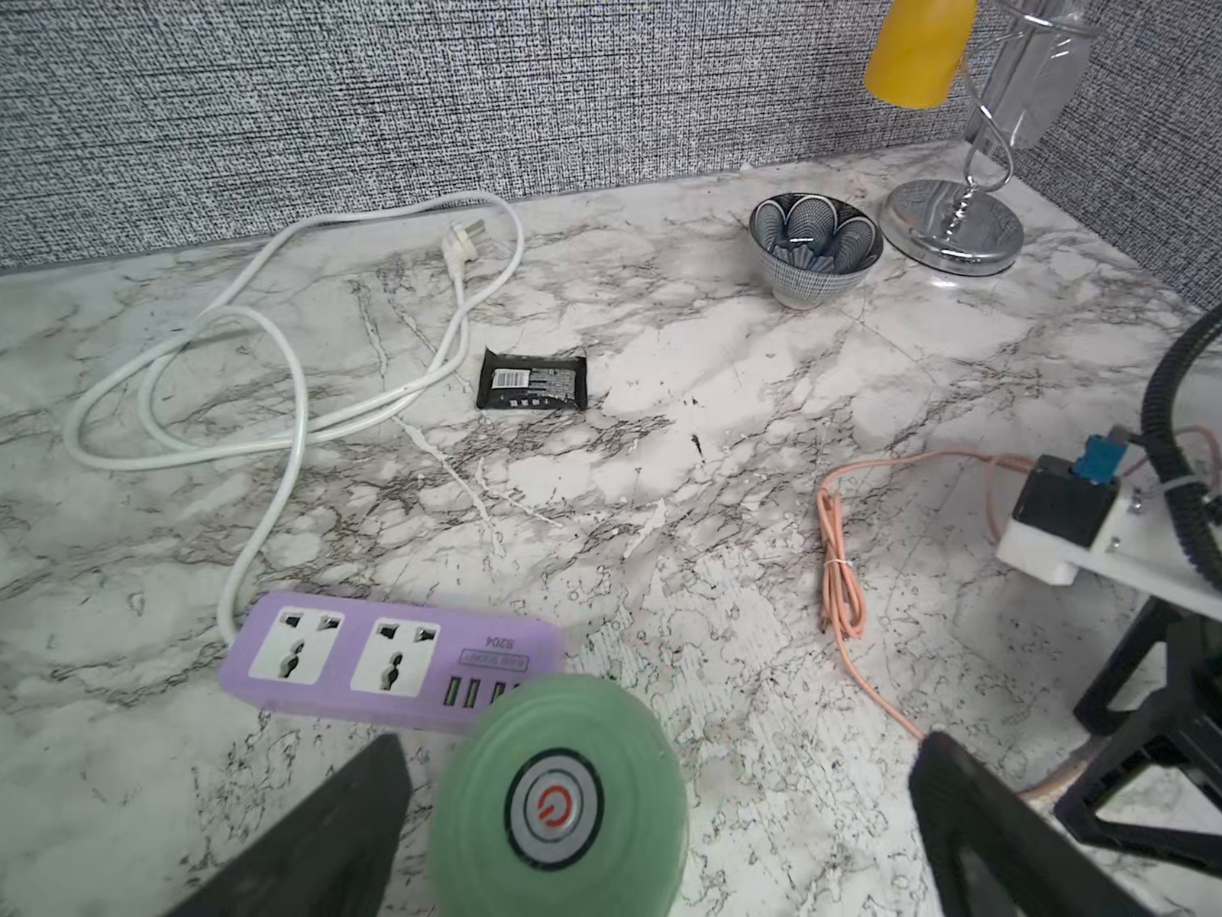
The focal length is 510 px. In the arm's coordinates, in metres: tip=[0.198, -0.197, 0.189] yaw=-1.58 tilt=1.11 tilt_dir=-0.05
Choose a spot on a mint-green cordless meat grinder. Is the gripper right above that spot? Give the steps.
Mint-green cordless meat grinder: at (559, 801)
Where the gripper would land: (632, 798)
Gap right in the picture ≈ -0.022 m
Gap up in the picture ≈ -0.001 m
Picture right, in the arm's axes = (cos(yaw), sin(yaw)) = (cos(-1.58), sin(-1.58)) = (-0.009, -1.000)
Picture up, in the arm's axes = (-sin(yaw), cos(yaw)) = (1.000, -0.009)
Move = gap right × picture right + gap up × picture up = -0.022 × (-0.009, -1.000) + (-0.001) × (1.000, -0.009) = (-0.001, 0.022) m
New position = tip + move = (0.198, -0.197) + (-0.001, 0.022) = (0.197, -0.175) m
Length of the move = √((-0.001)² + 0.022²) = 0.022 m
Lined up (within 0.02 m)? 0.022 ≥ 0.02, so no
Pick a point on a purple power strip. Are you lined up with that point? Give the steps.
Purple power strip: at (378, 657)
Where the gripper would land: (632, 798)
Gap right in the picture ≈ -0.119 m
Gap up in the picture ≈ 0.061 m
Picture right, in the arm's axes = (cos(yaw), sin(yaw)) = (cos(-1.58), sin(-1.58)) = (-0.009, -1.000)
Picture up, in the arm's axes = (-sin(yaw), cos(yaw)) = (1.000, -0.009)
Move = gap right × picture right + gap up × picture up = -0.119 × (-0.009, -1.000) + 0.061 × (1.000, -0.009) = (0.062, 0.118) m
New position = tip + move = (0.198, -0.197) + (0.062, 0.118) = (0.260, -0.079) m
Length of the move = √(0.062² + 0.118²) = 0.133 m
Lined up (within 0.02 m)? 0.133 ≥ 0.02, so no
